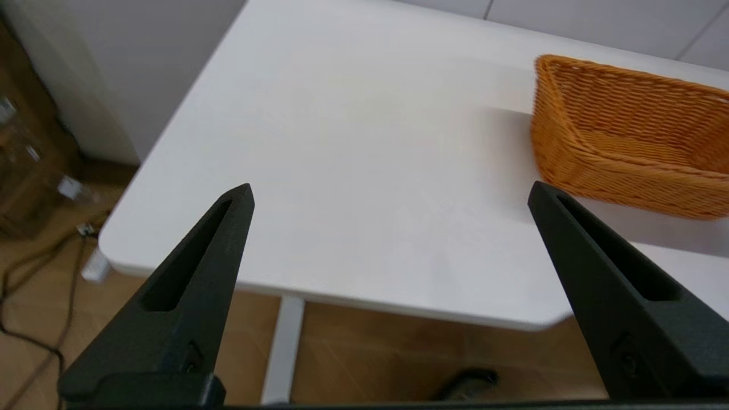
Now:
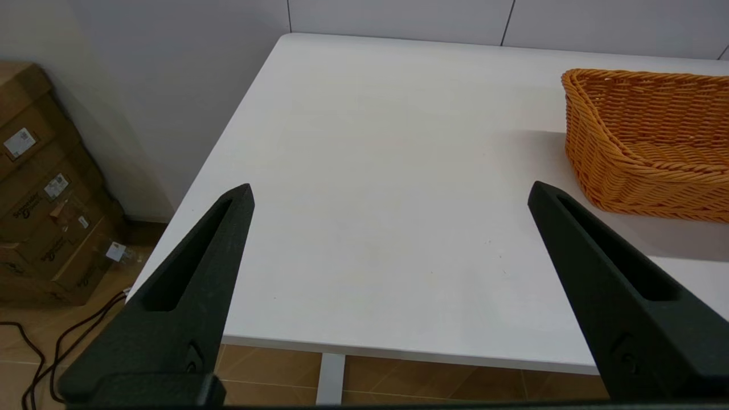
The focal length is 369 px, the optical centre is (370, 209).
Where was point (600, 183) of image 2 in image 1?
[554, 165]
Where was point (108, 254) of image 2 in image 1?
[61, 190]
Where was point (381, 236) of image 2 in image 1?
[352, 196]
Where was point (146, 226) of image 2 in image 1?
[104, 164]
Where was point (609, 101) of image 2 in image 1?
[574, 89]
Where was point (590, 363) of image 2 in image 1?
[522, 320]
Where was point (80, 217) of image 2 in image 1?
[29, 148]
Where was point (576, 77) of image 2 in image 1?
[548, 63]
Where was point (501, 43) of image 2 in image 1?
[484, 16]
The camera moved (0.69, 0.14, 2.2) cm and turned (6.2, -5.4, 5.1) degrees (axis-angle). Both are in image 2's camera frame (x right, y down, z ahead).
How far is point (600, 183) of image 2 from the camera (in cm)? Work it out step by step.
In image 1: (554, 165)
Lens distortion: small
Without the rotation = (554, 165) rotated by (-6.2, 5.4, -5.1) degrees = (594, 185)
Disparity in x = 594 - 600 = -6 px, too small to triangulate
Depth by eye ≈ 37.4 cm
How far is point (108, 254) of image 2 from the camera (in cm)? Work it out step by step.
In image 1: (61, 190)
Lens distortion: small
Without the rotation = (61, 190) rotated by (-6.2, 5.4, -5.1) degrees = (116, 254)
Disparity in x = 116 - 108 = 8 px, too small to triangulate
Depth by eye ≈ 107.3 cm
